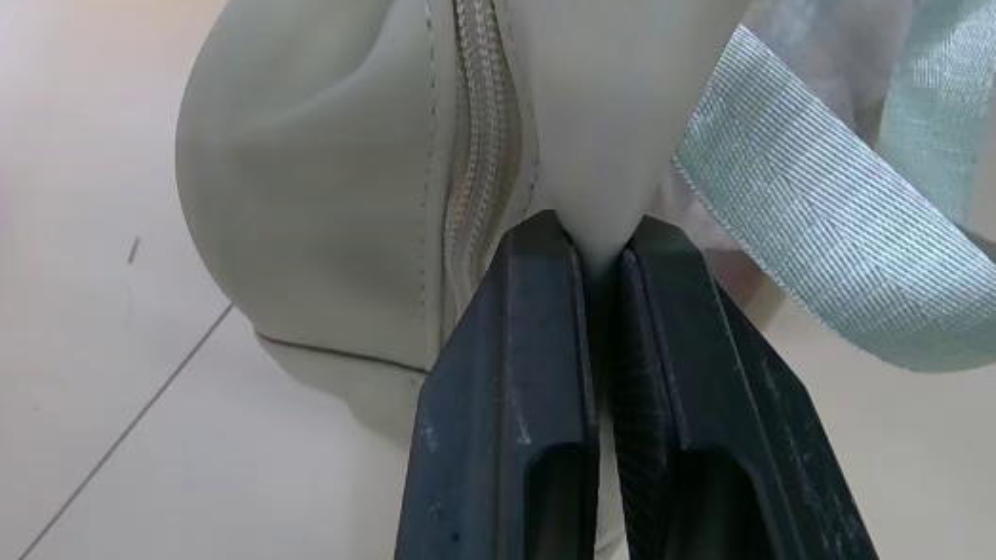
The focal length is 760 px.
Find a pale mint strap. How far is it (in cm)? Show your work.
Position in the image: (924, 294)
Edges: (799, 300), (902, 177)
Size in the image = √((902 - 799)² + (300 - 177)²) = 160 px
Real size ≈ 2.2 cm
Distance = focal length · real size / size in the image = 760 · 2.2 / 160 = 10.5 cm
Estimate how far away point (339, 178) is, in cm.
11.0
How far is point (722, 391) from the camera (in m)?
0.064
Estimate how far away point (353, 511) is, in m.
0.214
